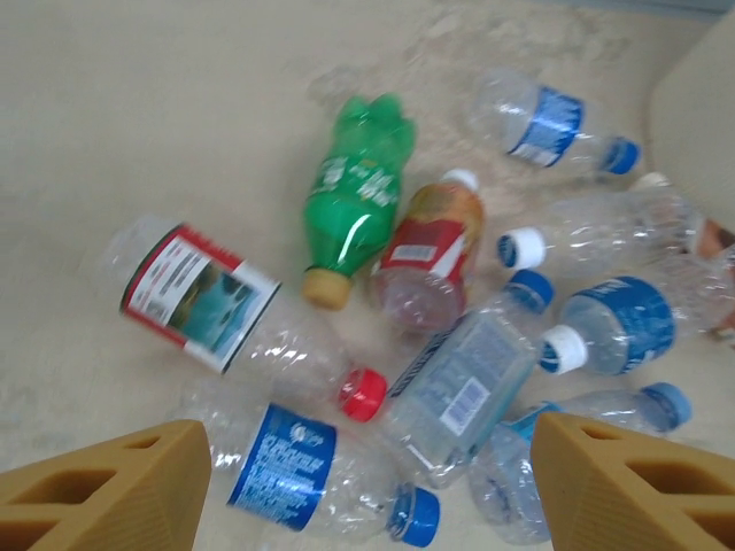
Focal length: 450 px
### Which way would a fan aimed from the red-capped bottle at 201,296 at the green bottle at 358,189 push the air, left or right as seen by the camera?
Right

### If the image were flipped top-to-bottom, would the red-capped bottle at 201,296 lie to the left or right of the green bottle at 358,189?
Left

